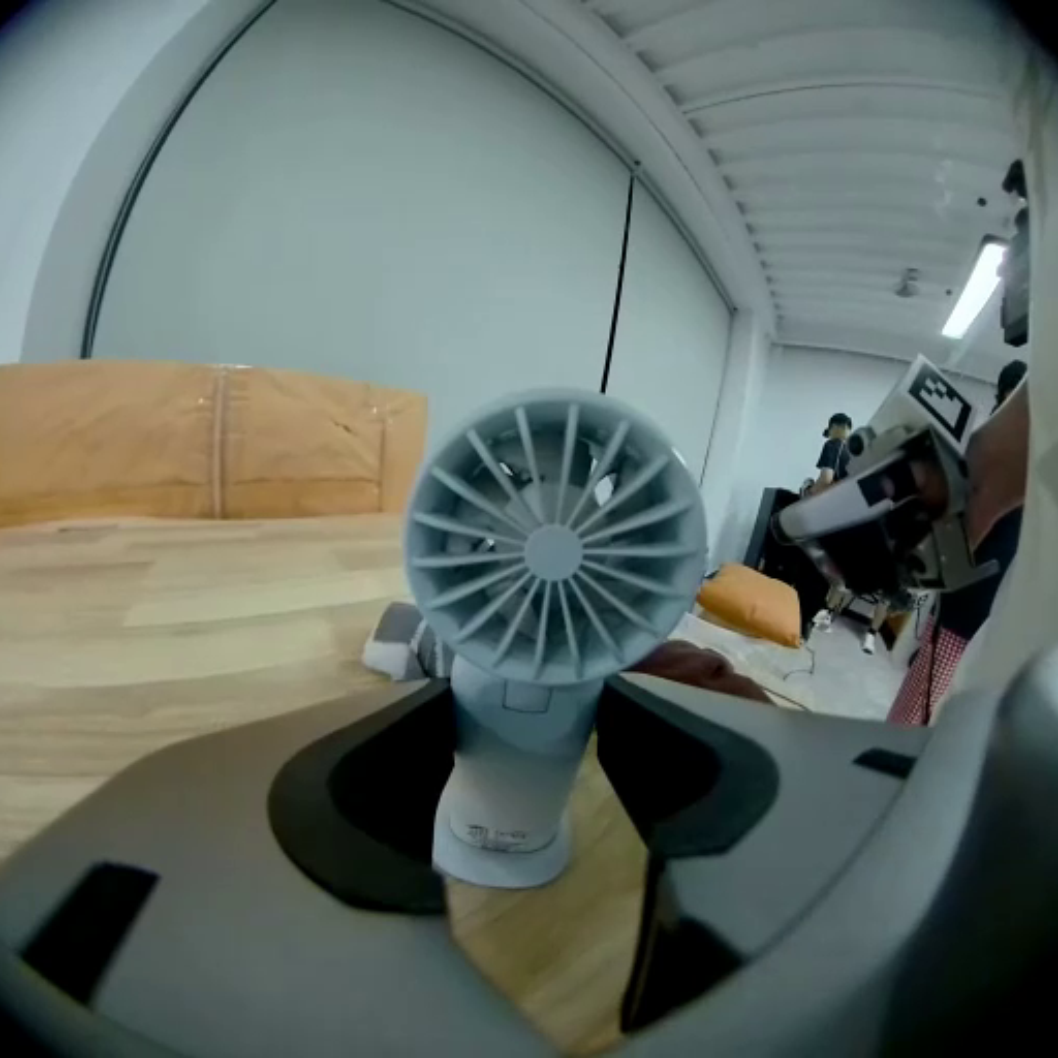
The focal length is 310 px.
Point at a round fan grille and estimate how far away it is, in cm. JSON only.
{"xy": [552, 544], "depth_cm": 6.7}
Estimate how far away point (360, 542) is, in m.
0.445
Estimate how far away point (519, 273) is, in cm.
92.8
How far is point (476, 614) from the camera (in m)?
0.072
